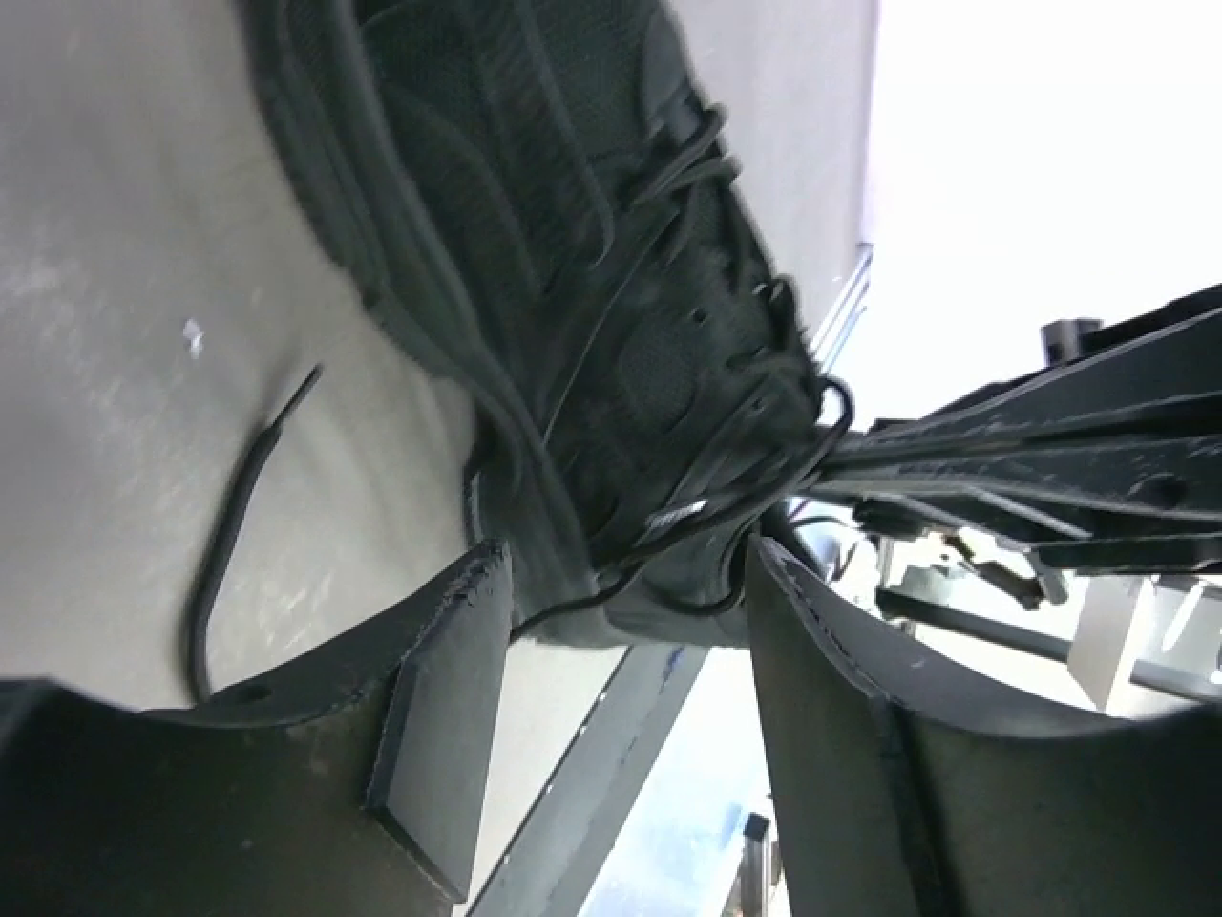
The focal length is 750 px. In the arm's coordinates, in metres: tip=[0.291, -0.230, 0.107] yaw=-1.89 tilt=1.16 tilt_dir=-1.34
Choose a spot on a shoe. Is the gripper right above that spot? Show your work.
Shoe: at (527, 205)
Spot straight below the gripper: (302, 474)
Gap right in the picture: about 0.020 m
Gap up in the picture: about 0.066 m
Picture right, in the arm's axes = (cos(yaw), sin(yaw)) = (cos(-1.89), sin(-1.89)) = (-0.314, -0.949)
Picture up, in the arm's axes = (-sin(yaw), cos(yaw)) = (0.949, -0.314)
Move = gap right * picture right + gap up * picture up = 0.020 * (-0.314, -0.949) + 0.066 * (0.949, -0.314) = (0.056, -0.040) m
Goal = tip + move = (0.291, -0.230) + (0.056, -0.040) = (0.347, -0.270) m
Length of the move = sqrt(0.056^2 + (-0.040)^2) = 0.069 m
Lined up (within 0.02 m)? 0.069 >= 0.02, so no
